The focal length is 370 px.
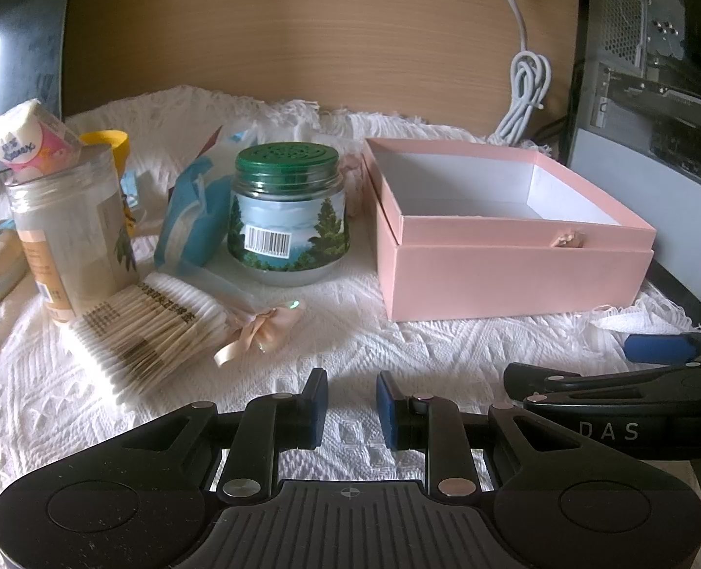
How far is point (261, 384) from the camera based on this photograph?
6.83 inches

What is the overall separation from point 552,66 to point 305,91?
30.6 centimetres

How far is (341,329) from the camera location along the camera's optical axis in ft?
0.702

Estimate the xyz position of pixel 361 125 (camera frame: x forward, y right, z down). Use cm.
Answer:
(37.7, 1.2, -17.9)

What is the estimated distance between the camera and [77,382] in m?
0.158

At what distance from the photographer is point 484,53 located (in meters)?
0.339

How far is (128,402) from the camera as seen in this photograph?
147 millimetres

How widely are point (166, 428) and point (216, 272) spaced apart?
18.9 cm

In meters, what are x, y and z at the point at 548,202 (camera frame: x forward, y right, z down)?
(0.337, 0.211, -0.090)

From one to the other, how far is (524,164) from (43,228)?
1.396ft

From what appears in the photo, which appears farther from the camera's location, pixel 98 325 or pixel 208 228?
pixel 208 228

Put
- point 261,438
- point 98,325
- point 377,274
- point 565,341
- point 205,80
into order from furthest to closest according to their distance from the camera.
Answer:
point 205,80
point 377,274
point 565,341
point 98,325
point 261,438

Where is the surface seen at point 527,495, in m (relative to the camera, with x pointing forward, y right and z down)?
(0.052, 0.033, 0.038)

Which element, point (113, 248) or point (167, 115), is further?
point (167, 115)

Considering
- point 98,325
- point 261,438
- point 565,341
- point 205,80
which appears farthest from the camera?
point 205,80

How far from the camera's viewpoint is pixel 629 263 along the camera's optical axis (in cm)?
20.0

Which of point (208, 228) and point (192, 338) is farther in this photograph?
point (208, 228)

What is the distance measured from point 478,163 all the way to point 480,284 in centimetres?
19.5

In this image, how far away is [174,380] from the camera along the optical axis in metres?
0.169

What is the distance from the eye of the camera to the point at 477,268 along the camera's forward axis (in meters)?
0.200

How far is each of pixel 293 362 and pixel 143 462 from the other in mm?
130

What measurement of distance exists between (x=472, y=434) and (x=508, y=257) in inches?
5.43

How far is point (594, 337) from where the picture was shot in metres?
0.208
